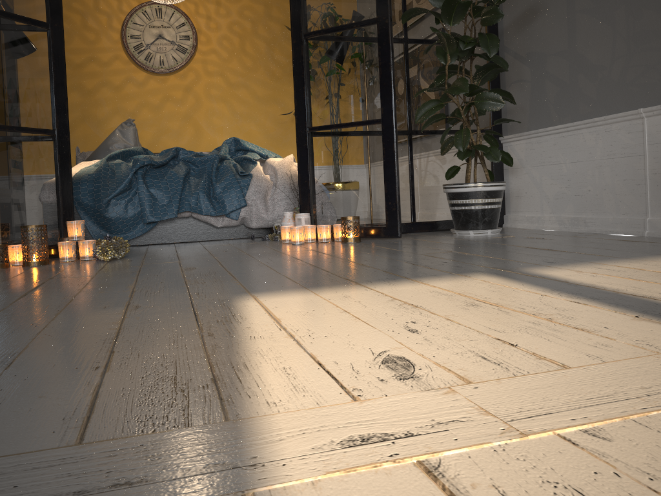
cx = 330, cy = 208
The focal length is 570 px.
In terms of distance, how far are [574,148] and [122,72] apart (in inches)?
171

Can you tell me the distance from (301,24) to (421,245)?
1532 mm

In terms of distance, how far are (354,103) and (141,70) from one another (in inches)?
128

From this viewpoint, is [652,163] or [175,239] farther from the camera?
[175,239]

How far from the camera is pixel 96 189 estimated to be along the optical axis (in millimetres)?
3479

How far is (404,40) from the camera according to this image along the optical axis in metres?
3.61

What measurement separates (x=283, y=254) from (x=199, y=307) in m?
1.22

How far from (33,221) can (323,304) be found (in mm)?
2130

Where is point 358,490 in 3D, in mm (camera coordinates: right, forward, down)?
(24, 489, 241)

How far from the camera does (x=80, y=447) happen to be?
600 millimetres

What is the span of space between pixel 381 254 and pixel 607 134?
1.41 meters

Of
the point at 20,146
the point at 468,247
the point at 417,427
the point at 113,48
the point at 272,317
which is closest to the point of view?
the point at 417,427

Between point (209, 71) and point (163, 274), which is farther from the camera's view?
point (209, 71)

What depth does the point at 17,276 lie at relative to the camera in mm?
2262

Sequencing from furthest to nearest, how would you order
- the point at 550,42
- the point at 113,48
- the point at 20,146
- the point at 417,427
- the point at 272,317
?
the point at 113,48, the point at 550,42, the point at 20,146, the point at 272,317, the point at 417,427

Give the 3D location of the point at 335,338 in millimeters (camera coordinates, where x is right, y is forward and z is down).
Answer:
(9, 1015, 231)

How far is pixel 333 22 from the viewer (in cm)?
329

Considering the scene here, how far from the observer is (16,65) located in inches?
111

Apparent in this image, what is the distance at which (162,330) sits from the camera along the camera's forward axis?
115 cm

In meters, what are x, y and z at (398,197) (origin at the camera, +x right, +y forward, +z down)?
(0.37, 3.13, -0.06)

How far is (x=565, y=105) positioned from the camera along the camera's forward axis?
10.5 ft

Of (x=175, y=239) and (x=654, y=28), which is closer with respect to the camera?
(x=654, y=28)

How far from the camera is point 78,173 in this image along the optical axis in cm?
362
